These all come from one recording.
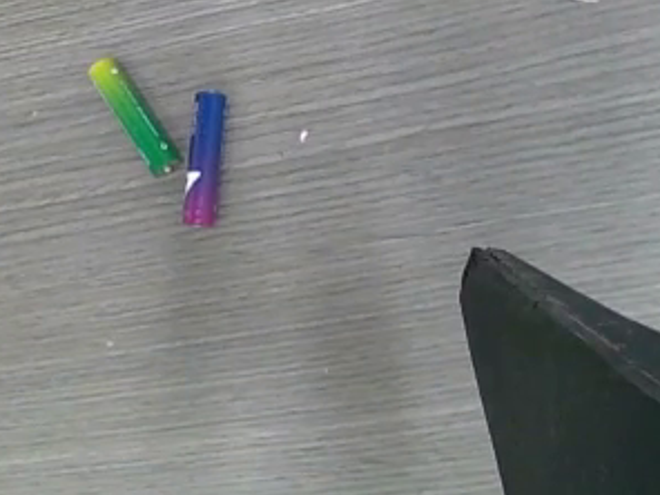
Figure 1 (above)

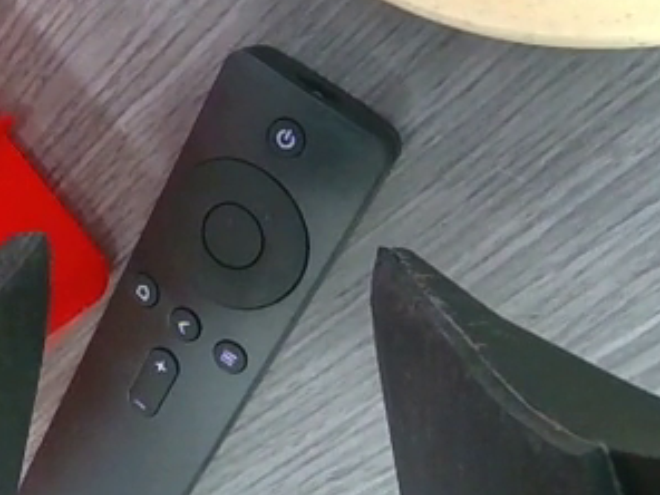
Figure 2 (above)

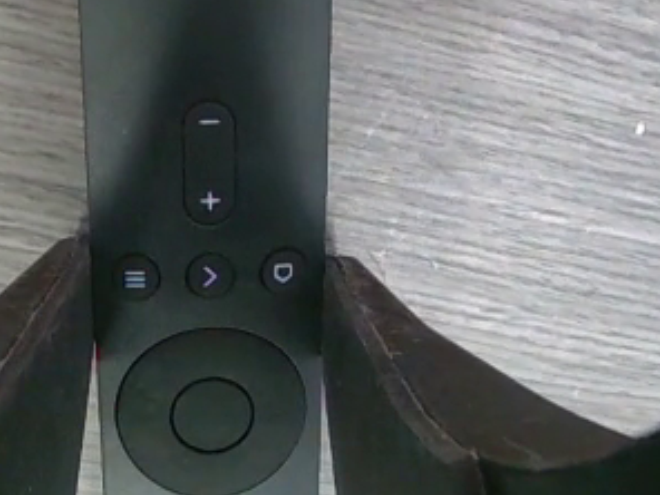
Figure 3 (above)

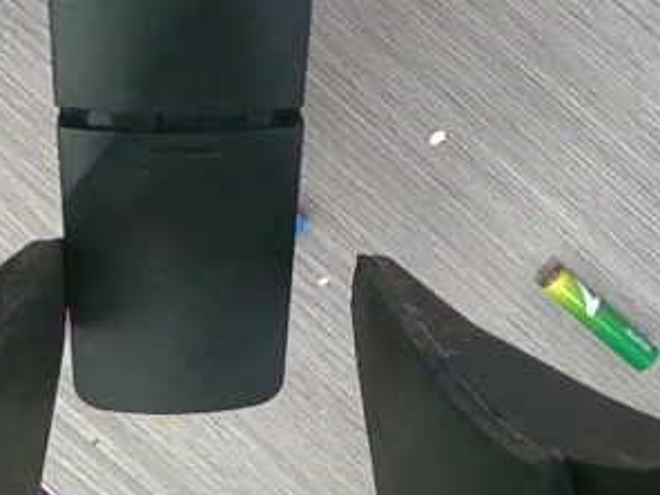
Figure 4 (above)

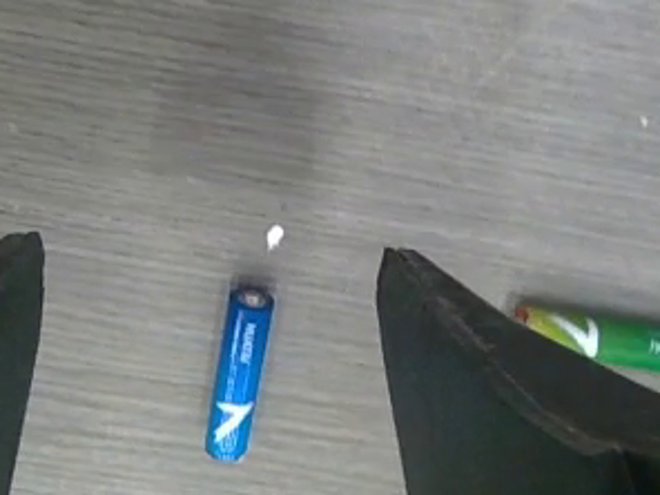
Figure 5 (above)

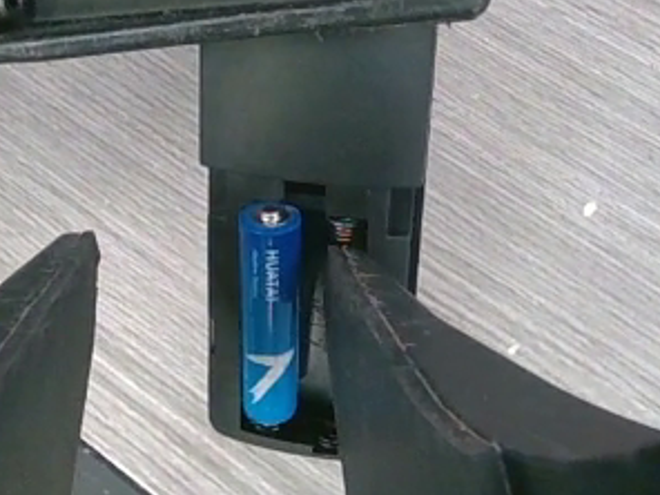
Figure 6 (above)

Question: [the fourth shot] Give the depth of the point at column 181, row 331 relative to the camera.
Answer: about 144 mm

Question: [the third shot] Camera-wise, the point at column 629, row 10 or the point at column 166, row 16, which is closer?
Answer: the point at column 166, row 16

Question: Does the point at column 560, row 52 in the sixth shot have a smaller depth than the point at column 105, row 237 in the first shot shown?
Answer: no

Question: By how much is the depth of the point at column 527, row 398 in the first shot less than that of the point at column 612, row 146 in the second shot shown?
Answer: 32 mm

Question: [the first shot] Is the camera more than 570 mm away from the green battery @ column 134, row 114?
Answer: no

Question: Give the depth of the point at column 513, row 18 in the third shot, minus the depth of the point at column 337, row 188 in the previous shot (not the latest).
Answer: -43 mm

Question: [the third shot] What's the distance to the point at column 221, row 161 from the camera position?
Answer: about 131 mm

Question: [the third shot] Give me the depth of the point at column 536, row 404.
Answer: about 86 mm

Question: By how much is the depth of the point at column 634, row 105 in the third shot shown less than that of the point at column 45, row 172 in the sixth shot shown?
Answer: 198 mm

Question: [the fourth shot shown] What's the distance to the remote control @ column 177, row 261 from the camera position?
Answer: about 137 mm

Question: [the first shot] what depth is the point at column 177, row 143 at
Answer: about 282 mm

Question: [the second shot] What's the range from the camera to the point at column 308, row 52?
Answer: about 173 mm

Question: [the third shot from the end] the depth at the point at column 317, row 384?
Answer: about 313 mm

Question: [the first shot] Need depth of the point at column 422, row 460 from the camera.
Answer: about 270 mm

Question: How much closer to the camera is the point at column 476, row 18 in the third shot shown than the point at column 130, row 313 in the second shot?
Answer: 49 mm

